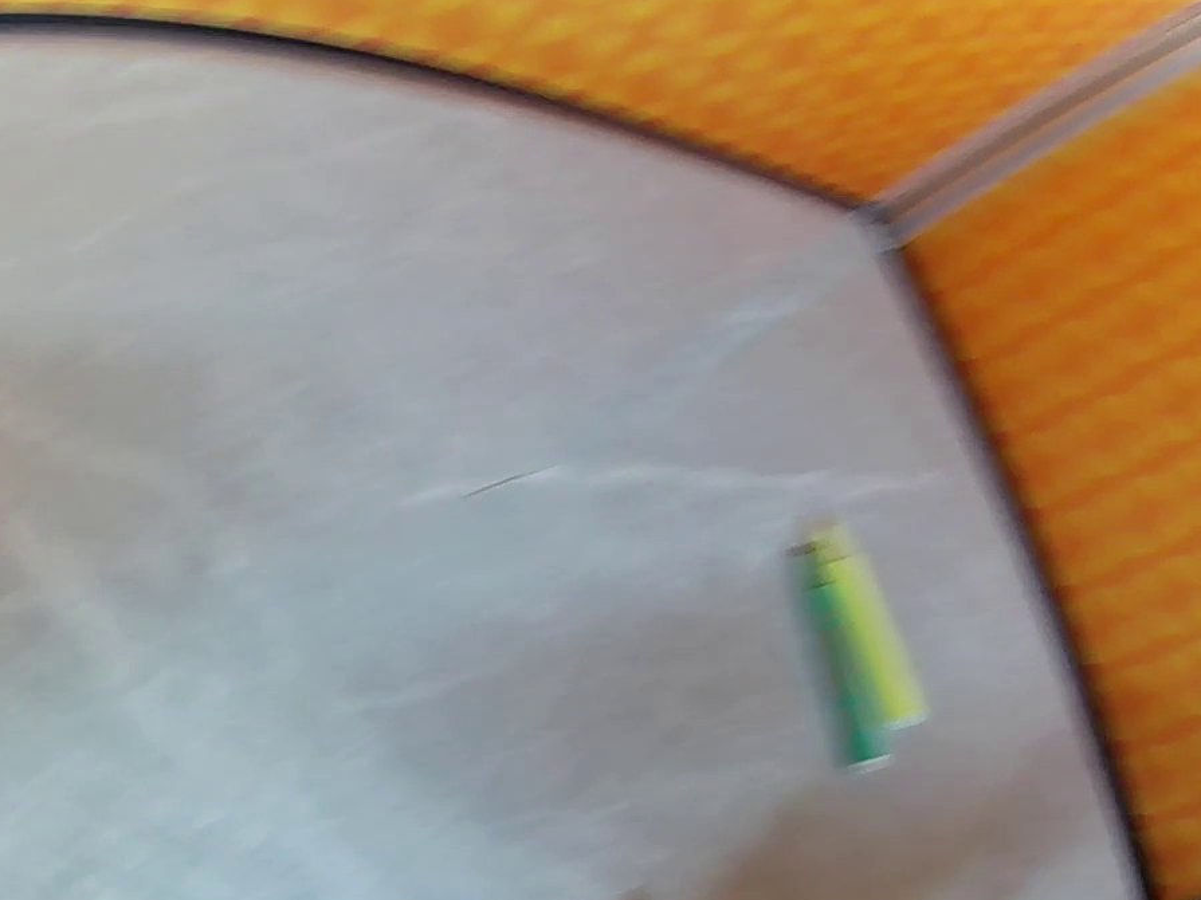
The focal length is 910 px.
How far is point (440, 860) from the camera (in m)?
0.278
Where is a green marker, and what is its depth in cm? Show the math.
Position in the image: (860, 733)
Edges: (820, 561), (868, 768)
Size in pixels = √((868 - 820)² + (768 - 561)²) = 212 px
Actual size ≈ 11.0 cm
Depth = focal length · actual size / size in pixels = 910 · 11.0 / 212 = 47.2 cm
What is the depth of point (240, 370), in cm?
28.6
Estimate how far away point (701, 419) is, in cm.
46.2
